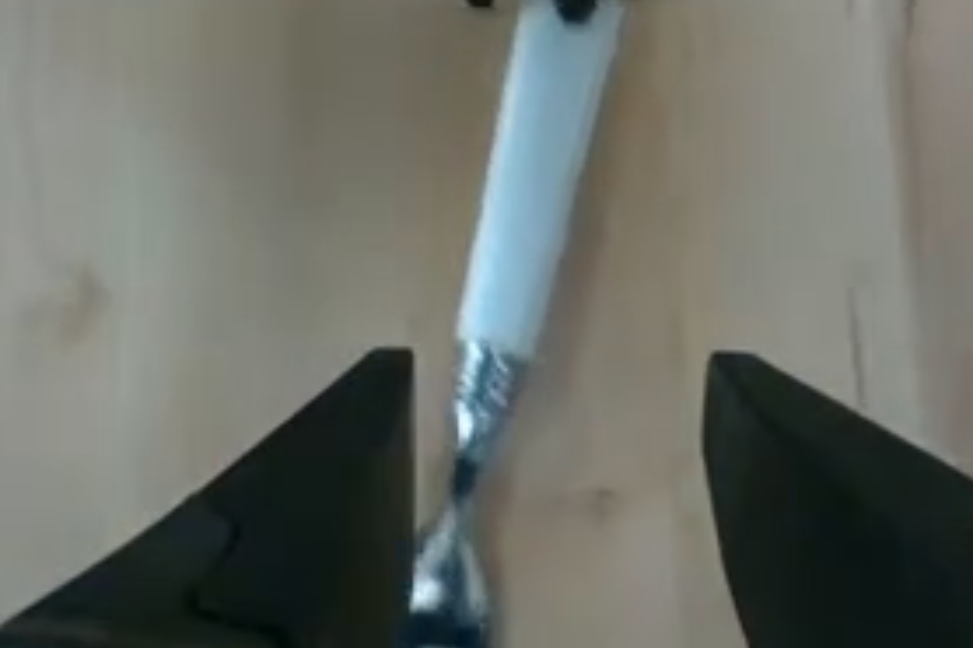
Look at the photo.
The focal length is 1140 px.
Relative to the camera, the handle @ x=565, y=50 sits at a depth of 19.6 centimetres.
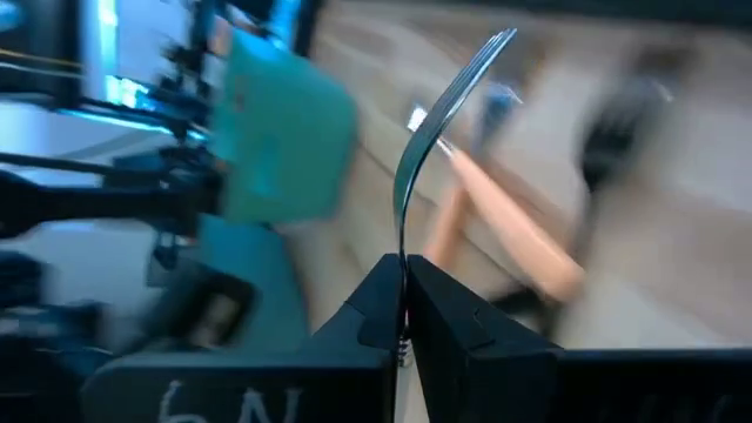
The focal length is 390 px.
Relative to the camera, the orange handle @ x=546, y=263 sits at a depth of 17.1 centimetres.
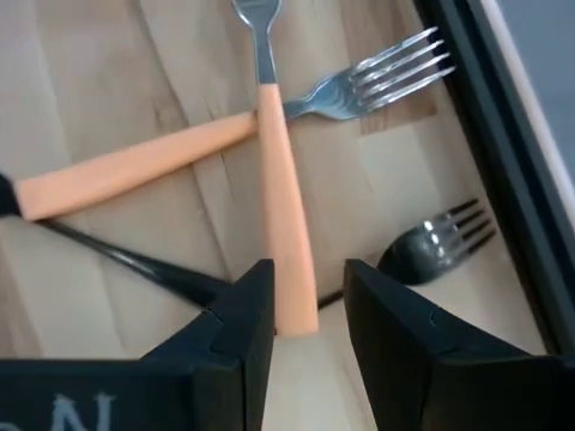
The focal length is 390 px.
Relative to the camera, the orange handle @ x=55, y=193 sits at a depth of 17.2 centimetres.
